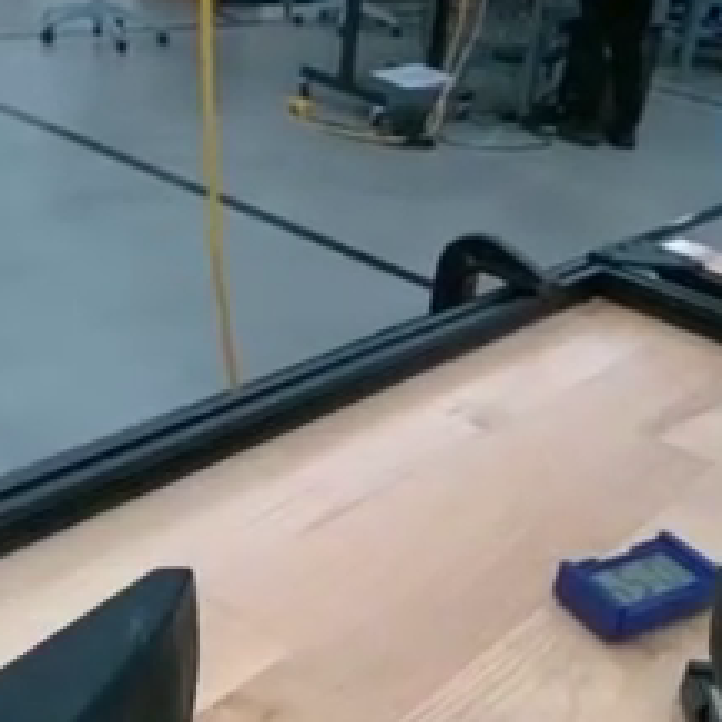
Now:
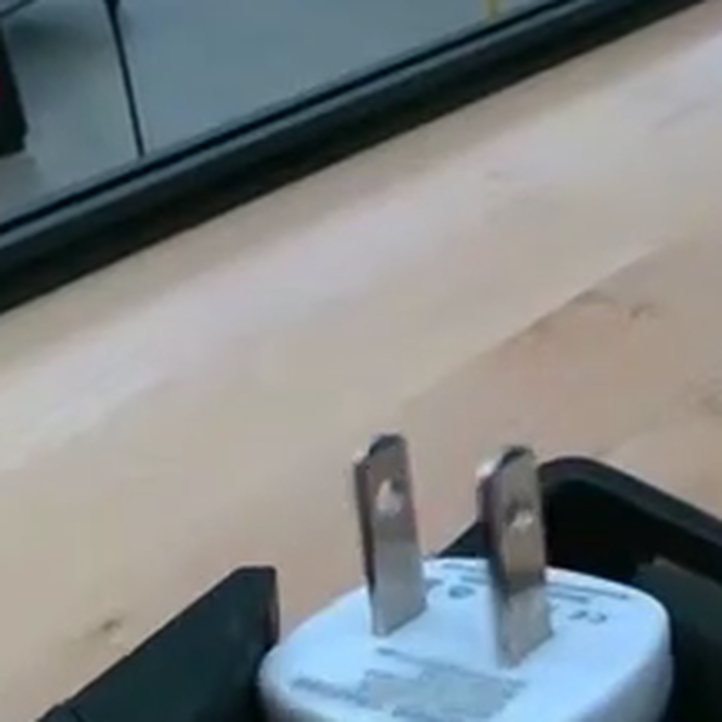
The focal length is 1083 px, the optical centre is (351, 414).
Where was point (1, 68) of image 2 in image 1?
out of view
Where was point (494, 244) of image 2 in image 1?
hidden
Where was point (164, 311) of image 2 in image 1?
out of view
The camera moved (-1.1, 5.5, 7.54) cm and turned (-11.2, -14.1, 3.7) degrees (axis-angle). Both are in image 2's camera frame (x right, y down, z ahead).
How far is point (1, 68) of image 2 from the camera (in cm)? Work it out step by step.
Match in image 1: out of view, so can't triangulate
Depth by eye: about 238.3 cm
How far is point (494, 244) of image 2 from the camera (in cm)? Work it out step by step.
Match in image 1: hidden, so can't triangulate
Depth by eye: about 32.4 cm
